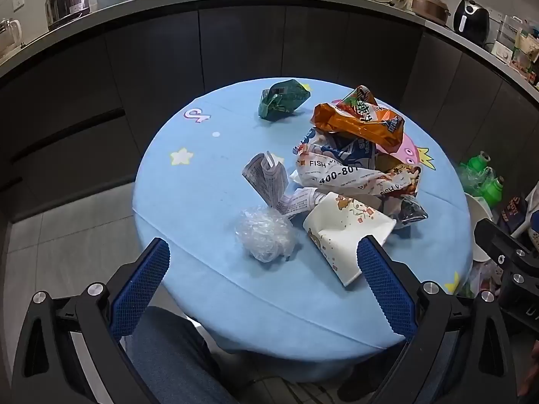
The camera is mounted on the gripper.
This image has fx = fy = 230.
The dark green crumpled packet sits 40.1 cm from the camera.
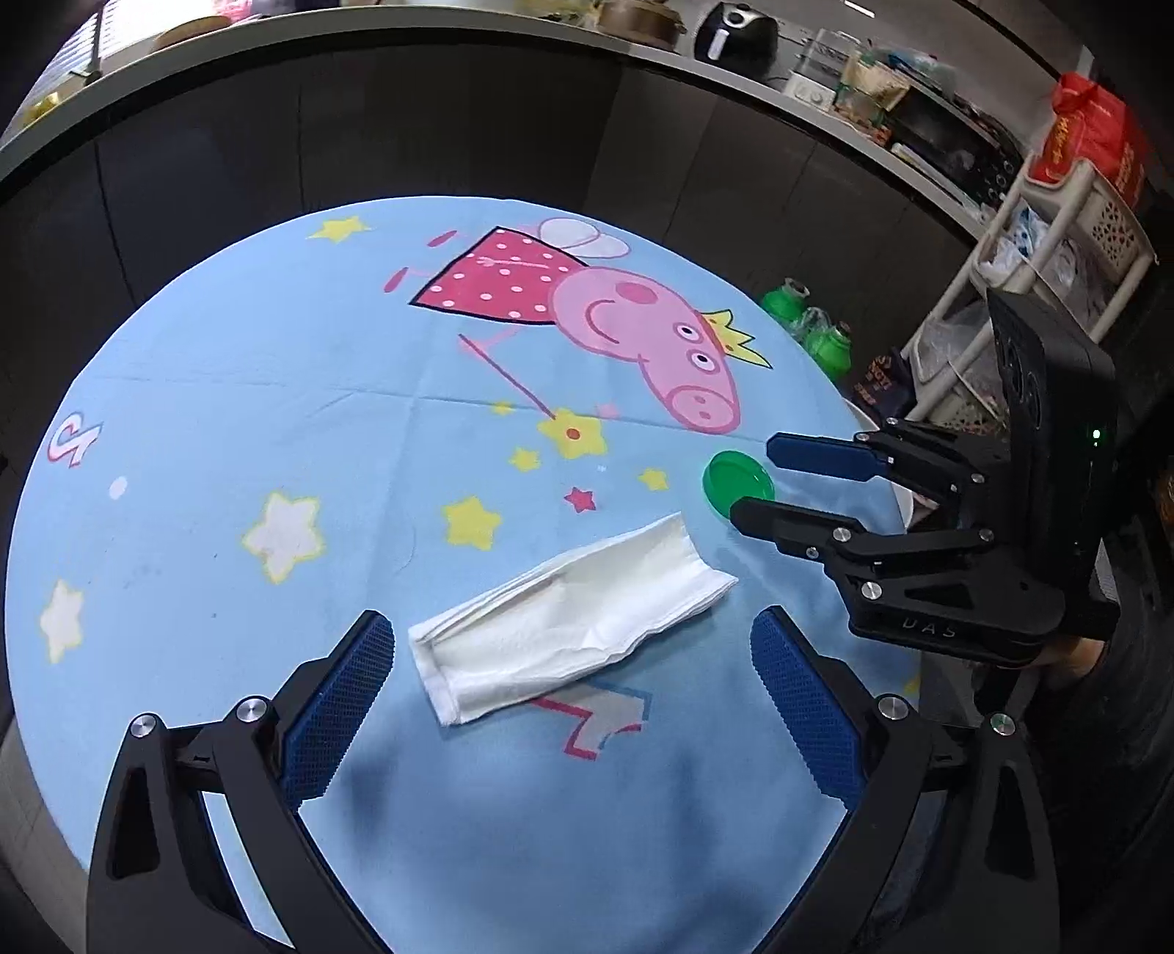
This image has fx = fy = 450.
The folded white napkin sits 15.3 cm from the camera.
